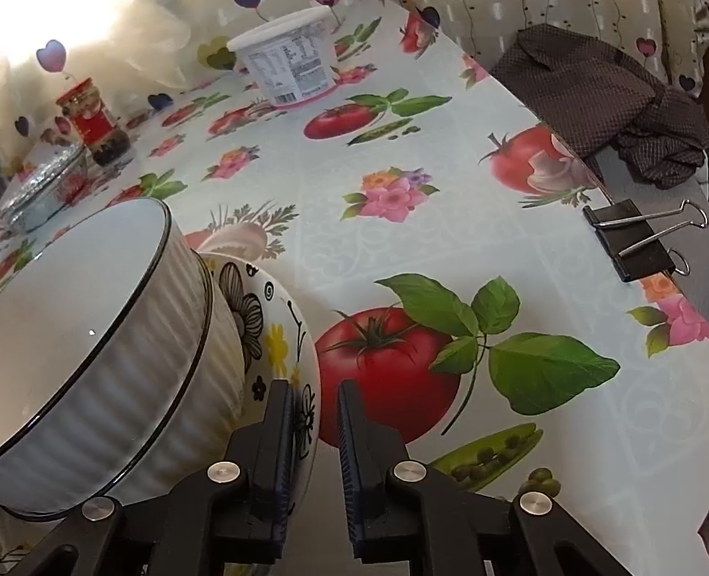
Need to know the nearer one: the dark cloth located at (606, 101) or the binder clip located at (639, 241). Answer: The binder clip is closer.
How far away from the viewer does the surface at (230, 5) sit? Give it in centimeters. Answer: About 51.5 centimeters from the camera.
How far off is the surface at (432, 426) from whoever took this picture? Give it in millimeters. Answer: Its depth is about 144 millimeters.
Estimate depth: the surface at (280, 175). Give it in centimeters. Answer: 30.4 centimeters from the camera.
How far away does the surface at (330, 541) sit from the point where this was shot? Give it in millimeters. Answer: I'd say 123 millimeters.
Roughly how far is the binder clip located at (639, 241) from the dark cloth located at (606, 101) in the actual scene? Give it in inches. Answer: The distance is about 17.0 inches.
